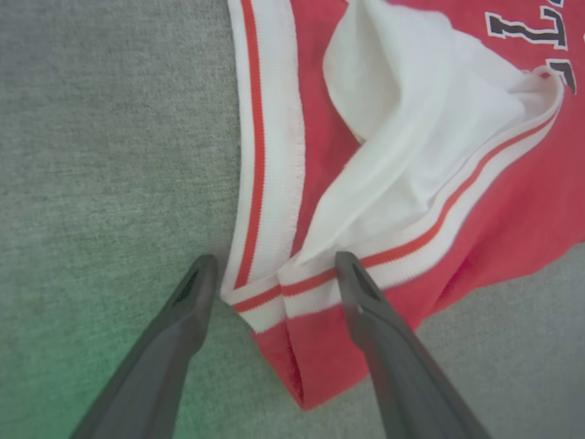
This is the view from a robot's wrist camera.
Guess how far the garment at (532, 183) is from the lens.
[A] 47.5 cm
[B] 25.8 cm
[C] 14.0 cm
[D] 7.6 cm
C

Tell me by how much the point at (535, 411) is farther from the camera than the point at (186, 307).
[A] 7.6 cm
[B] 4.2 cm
A

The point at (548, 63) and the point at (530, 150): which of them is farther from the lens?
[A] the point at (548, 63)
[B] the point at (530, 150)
A

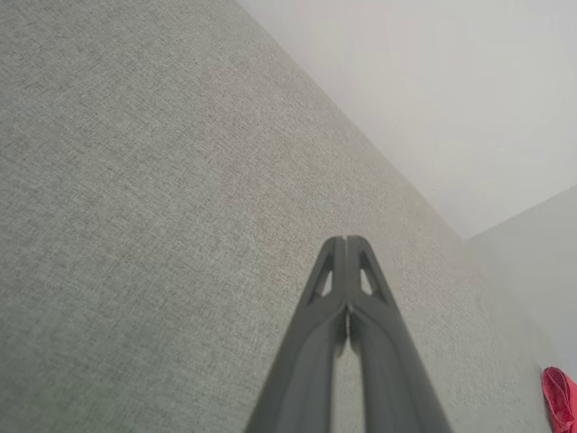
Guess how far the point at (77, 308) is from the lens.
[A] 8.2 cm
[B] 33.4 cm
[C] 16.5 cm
C

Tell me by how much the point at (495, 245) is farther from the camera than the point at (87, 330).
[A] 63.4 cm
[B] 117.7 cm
A

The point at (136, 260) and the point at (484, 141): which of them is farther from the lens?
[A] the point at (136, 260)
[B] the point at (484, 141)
B

